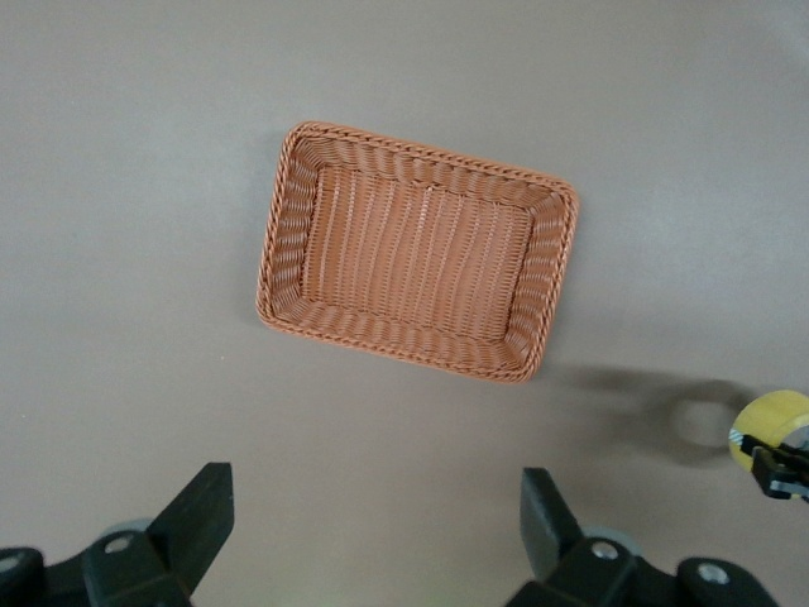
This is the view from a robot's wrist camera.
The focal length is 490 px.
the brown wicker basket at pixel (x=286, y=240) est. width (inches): 10
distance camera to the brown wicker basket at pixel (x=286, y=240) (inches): 23
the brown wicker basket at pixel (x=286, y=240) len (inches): 13
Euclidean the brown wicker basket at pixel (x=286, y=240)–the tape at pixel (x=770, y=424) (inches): 22
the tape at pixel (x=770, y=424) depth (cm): 49
